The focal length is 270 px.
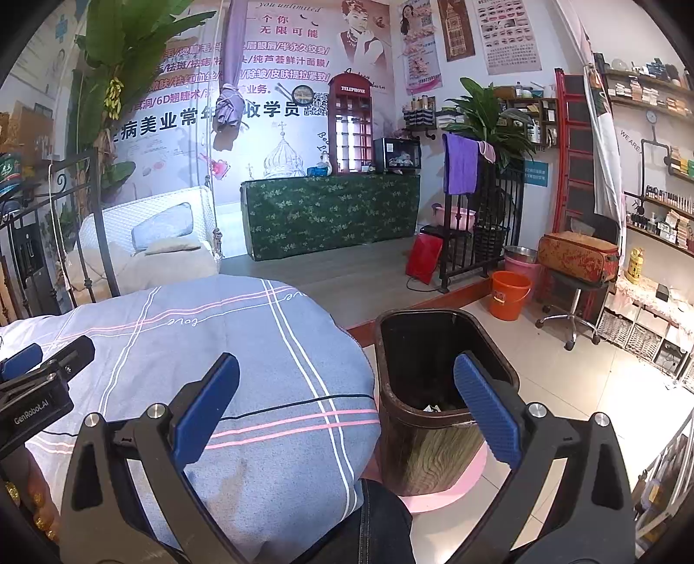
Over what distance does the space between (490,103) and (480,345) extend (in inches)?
79.26

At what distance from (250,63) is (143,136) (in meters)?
1.298

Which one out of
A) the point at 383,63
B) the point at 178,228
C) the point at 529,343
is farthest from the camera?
the point at 383,63

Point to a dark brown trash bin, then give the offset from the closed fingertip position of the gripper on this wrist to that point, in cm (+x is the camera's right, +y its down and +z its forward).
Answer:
(430, 434), offset (10.1, 16.0, 16.3)

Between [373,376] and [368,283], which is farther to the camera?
[368,283]

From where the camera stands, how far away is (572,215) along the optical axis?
4.349 feet

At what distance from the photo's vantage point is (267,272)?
2074 mm

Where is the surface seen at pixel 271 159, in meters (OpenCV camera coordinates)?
(-0.796, -1.232, 2.424)

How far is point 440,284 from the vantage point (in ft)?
5.724

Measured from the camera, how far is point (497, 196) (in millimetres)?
1905

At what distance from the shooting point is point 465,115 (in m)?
1.917

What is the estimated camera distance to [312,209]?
7.776 feet

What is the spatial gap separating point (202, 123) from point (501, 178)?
277.2 cm

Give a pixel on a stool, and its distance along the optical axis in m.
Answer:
[575,282], 1.075 m

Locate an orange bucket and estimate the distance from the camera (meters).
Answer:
(510,293), 1.429 meters

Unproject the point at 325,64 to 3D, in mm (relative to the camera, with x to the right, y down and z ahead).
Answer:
(-281, -2433, 2261)

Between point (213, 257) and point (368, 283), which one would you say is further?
point (368, 283)

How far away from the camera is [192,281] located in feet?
2.009

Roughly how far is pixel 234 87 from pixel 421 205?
2337 mm

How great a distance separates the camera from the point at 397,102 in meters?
2.764
